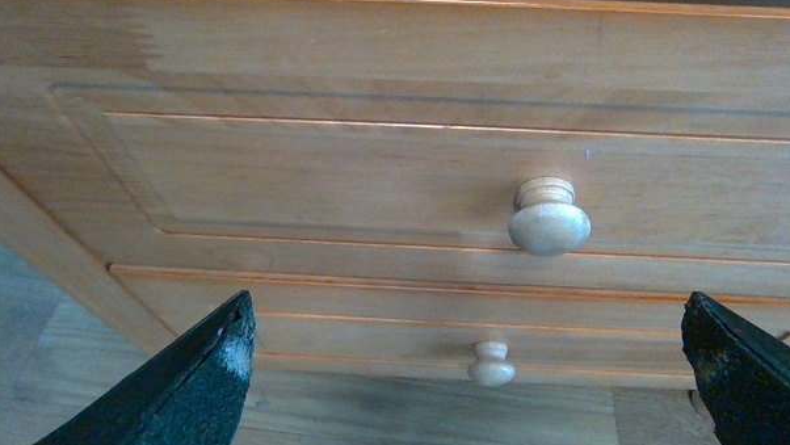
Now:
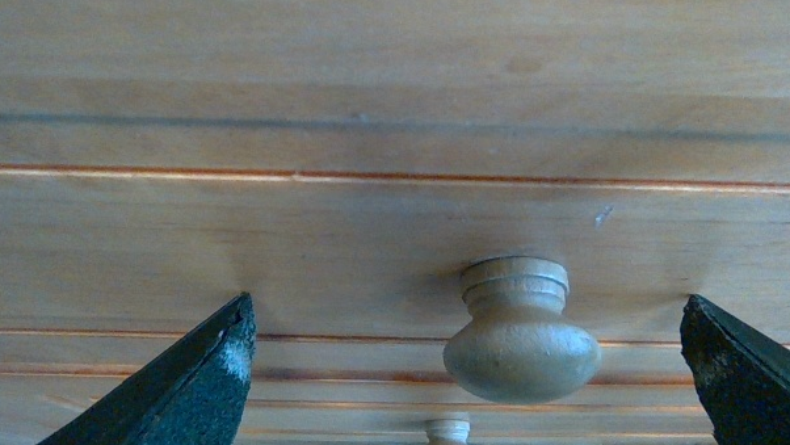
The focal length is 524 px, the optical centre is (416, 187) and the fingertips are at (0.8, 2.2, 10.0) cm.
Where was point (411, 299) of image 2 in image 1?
[489, 206]
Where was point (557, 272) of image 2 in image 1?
[568, 185]
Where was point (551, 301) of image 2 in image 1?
[565, 198]
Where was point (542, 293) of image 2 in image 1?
[559, 194]
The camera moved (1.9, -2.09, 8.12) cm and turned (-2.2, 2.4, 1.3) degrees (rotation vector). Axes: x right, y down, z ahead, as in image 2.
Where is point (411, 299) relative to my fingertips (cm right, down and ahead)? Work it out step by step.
Match in image 1: (489, 206)
Lens distortion: small
Corrected for the turn = (489, 206) rotated by (2.2, -2.4, -1.3) degrees = (467, 184)
Parallax in y = 184 - 299 = -115 px
Pixels from centre = 184 - 187 = -3 px
Depth = (focal length * move down - pixels from centre * move ahead) / parallax = (524 * (-2.09) - (-3) * 8.12) / (-115) = (-1095.16 - (-24.36)) / (-115) = -1070.8 / (-115) = 9.3 cm
Right of the camera = (x - centre x) * depth / focal length = (411 - 416) * 9.3 / 524 = -0.1 cm
Down from the camera = (y - centre y) * depth / focal length = (299 - 187) * 9.3 / 524 = 2.0 cm
From the fingertips = (right, down, depth) - fingertips = (-0.1, 2.0, 9.3) - (0.8, 2.2, 10.0) = (-0.9, -0.2, -0.7) cm
If I closed now, would that point be between the fingertips? yes
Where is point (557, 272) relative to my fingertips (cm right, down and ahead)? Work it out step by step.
Match in image 1: (568, 185)
Lens distortion: small
Corrected for the turn = (568, 185) rotated by (2.2, -2.4, -1.3) degrees = (544, 162)
Parallax in y = 162 - 272 = -110 px
Pixels from centre = 162 - 187 = -25 px
Depth = (focal length * move down - pixels from centre * move ahead) / parallax = (524 * (-2.09) - (-25) * 8.12) / (-110) = (-1095.16 - (-203)) / (-110) = -892.16 / (-110) = 8.1 cm
Right of the camera = (x - centre x) * depth / focal length = (557 - 416) * 8.1 / 524 = 2.2 cm
Down from the camera = (y - centre y) * depth / focal length = (272 - 187) * 8.1 / 524 = 1.3 cm
From the fingertips = (right, down, depth) - fingertips = (2.2, 1.3, 8.1) - (0.8, 2.2, 10.0) = (1.4, -0.9, -1.9) cm
If I closed now, would that point be between the fingertips? maybe
